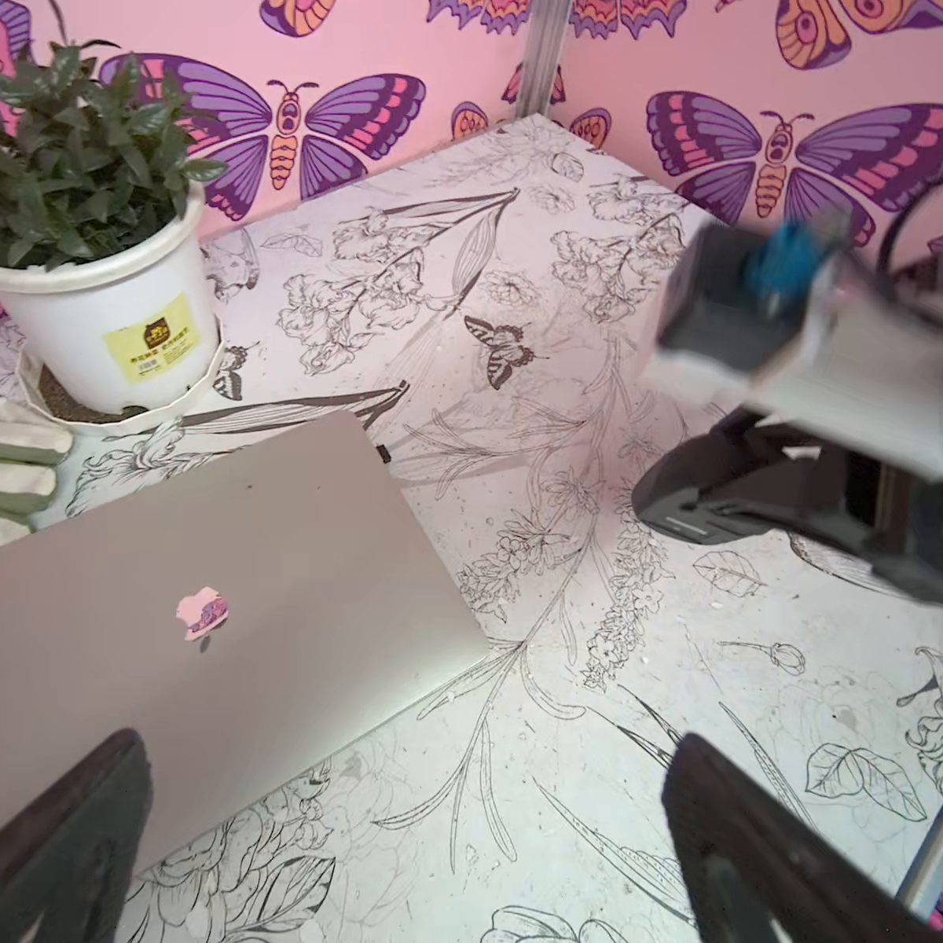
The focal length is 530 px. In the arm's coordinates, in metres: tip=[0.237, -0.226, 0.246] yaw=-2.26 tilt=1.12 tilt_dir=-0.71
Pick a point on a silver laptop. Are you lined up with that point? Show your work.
Silver laptop: at (64, 659)
Spot straight below the gripper: (391, 848)
Offset right in the image: about -0.202 m
Offset up in the image: about 0.088 m
Image right, in the arm's axes = (cos(yaw), sin(yaw)) = (cos(-2.26), sin(-2.26)) = (-0.636, -0.772)
Image up, in the arm's axes = (-sin(yaw), cos(yaw)) = (0.772, -0.636)
Move = offset right * image right + offset up * image up = -0.202 * (-0.636, -0.772) + 0.088 * (0.772, -0.636) = (0.196, 0.100) m
Target = tip + move = (0.237, -0.226) + (0.196, 0.100) = (0.433, -0.126) m
Distance to move = sqrt(0.196^2 + 0.100^2) = 0.220 m
Lined up (within 0.02 m)? 0.220 >= 0.02, so no
